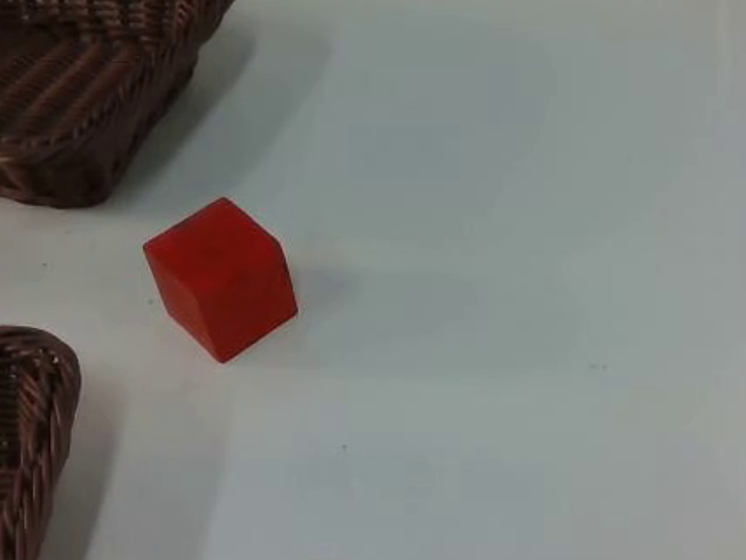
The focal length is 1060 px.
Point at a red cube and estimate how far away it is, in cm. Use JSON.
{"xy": [222, 278], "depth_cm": 48.3}
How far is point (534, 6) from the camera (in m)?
0.69
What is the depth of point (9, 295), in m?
0.55
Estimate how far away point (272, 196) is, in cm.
58.7
